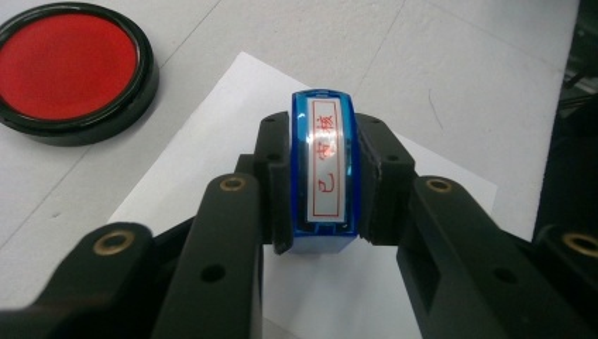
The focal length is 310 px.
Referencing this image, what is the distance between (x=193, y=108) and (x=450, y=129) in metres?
0.132

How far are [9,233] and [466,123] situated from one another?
214 millimetres

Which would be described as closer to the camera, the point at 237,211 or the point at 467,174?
the point at 237,211

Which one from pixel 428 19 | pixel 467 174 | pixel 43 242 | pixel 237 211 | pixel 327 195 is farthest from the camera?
pixel 428 19

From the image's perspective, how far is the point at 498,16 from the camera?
19.7 cm

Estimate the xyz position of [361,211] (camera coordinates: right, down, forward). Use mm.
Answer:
(19, 13, 94)

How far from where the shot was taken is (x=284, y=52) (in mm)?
164

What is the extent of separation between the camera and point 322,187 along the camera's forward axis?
0.094 m

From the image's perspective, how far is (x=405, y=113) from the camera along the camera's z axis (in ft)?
0.529

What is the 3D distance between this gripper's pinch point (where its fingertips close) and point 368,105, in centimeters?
6.8

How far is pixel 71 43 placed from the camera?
13.6 centimetres

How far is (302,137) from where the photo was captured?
3.81 inches

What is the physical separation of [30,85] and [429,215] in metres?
0.161

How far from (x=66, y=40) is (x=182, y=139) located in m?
0.068

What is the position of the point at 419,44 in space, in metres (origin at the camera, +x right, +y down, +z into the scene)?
(0.071, -0.074, 0.179)

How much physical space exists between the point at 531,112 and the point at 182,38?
0.645 feet

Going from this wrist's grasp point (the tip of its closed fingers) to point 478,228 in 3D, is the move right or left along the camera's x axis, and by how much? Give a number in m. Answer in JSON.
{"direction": "right", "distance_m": 0.032}

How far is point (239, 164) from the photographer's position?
0.310 ft

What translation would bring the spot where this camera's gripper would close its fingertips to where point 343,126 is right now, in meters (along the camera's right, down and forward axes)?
(0.010, -0.009, -0.009)

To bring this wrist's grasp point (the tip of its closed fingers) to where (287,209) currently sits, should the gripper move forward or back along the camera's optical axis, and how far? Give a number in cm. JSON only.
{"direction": "back", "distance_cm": 2.0}

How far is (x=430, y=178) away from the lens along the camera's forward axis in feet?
0.259

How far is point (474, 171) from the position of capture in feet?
0.509

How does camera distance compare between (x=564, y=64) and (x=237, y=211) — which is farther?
(x=564, y=64)

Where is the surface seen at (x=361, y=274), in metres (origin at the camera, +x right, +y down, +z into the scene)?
(0.027, 0.045, 0.131)

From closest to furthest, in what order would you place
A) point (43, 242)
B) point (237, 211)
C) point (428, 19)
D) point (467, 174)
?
point (237, 211) → point (43, 242) → point (467, 174) → point (428, 19)

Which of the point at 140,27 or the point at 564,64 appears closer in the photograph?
the point at 140,27

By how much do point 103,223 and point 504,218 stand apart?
18.2 cm
